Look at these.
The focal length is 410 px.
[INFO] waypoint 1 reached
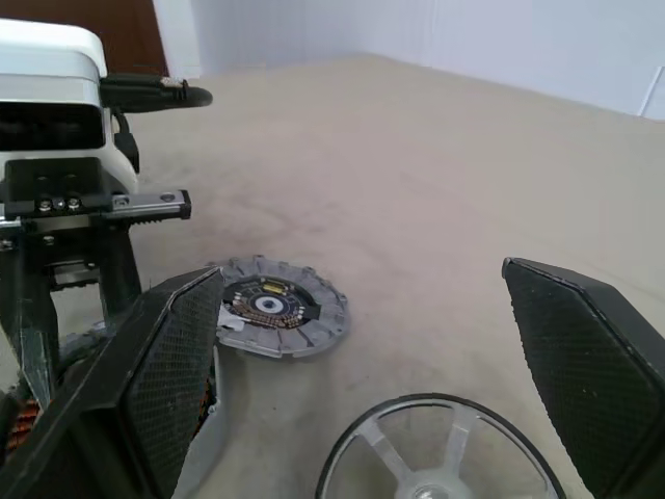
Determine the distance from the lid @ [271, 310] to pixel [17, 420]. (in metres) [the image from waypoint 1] 0.110 m
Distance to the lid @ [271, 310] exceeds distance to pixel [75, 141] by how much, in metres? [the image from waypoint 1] 0.065 m
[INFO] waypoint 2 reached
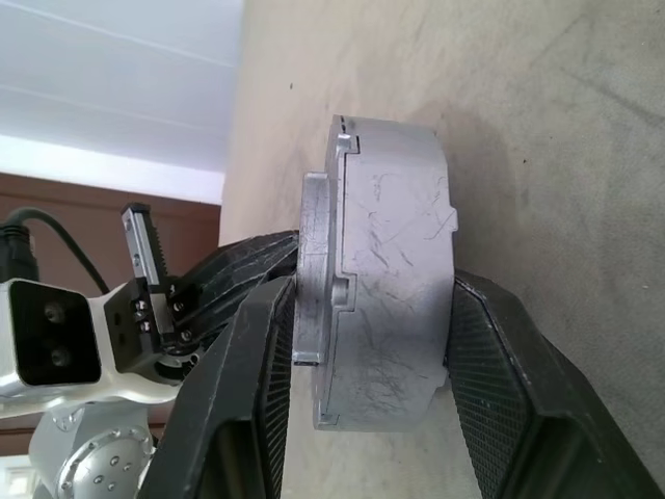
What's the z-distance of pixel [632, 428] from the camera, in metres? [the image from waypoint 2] 0.077 m
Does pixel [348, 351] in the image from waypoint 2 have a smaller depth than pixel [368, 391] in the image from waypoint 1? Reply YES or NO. YES
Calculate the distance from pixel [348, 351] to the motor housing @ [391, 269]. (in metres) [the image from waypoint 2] 0.020 m
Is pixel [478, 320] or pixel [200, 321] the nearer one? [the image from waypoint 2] pixel [478, 320]
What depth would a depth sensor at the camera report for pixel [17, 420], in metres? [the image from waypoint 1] 0.139 m
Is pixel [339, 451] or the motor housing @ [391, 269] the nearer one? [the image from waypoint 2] the motor housing @ [391, 269]
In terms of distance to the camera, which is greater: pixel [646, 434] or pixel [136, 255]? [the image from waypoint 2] pixel [136, 255]
